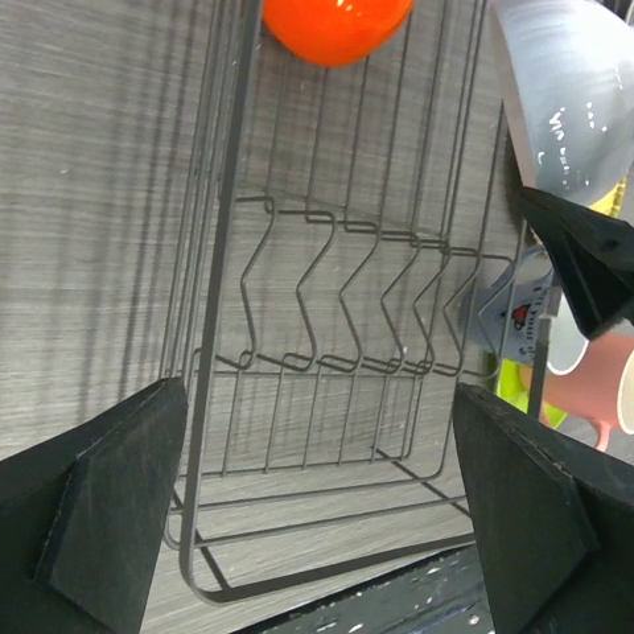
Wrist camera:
1. If the pink mug were slid sideways to the nearer side edge of the photo, which edge would it reach, right or left?
Right.
2. From the camera's perspective, should a hand pushing the pink mug sideways away from the gripper start on its left or right side?
Left.
